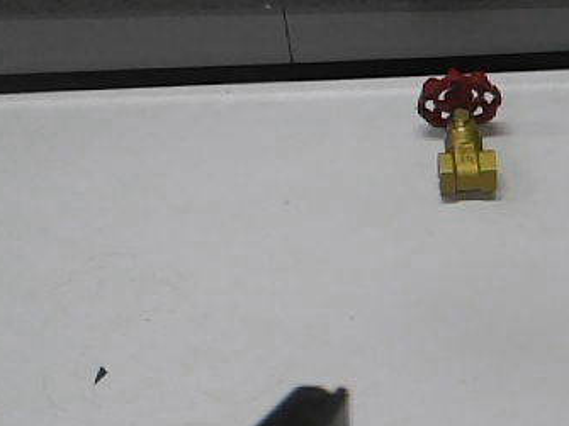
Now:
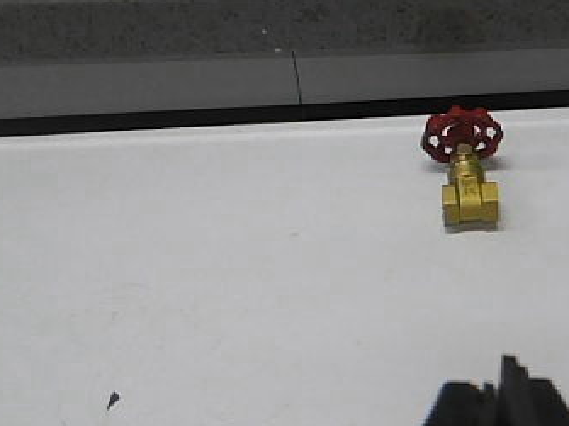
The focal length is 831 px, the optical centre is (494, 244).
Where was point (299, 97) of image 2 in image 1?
[291, 56]
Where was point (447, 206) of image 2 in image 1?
[443, 175]
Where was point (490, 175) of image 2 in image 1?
[488, 142]
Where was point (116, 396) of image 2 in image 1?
[103, 370]
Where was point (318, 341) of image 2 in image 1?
[310, 315]
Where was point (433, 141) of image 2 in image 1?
[430, 106]
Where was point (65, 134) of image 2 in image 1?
[47, 92]
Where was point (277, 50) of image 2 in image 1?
[267, 6]
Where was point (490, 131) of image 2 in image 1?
[488, 96]
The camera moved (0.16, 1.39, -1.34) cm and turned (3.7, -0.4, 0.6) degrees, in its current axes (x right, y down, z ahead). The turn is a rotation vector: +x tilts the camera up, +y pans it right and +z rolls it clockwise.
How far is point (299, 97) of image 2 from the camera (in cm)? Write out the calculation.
Match in image 1: (291, 56)
Lens distortion: small
Without the rotation = (291, 56) rotated by (-3.7, 0.4, -0.6) degrees = (298, 114)
Shift in y = 114 - 97 = 17 px
Pixels from centre = 114 - 244 = -130 px
Depth = (focal length * move down - pixels from centre * move ahead) / shift = (831 * 1.39 - (-130) * (-1.34)) / 17 = (1155.09 - 174.2) / 17 = 980.89 / 17 = 57.7 cm
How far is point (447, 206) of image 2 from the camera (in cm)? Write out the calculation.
Match in image 1: (443, 175)
Lens distortion: small
Without the rotation = (443, 175) rotated by (-3.7, 0.4, -0.6) degrees = (449, 229)
Shift in y = 229 - 206 = 23 px
Pixels from centre = 229 - 244 = -15 px
Depth = (focal length * move down - pixels from centre * move ahead) / shift = (831 * 1.39 - (-15) * (-1.34)) / 23 = (1155.09 - 20.1) / 23 = 1134.99 / 23 = 49.3 cm
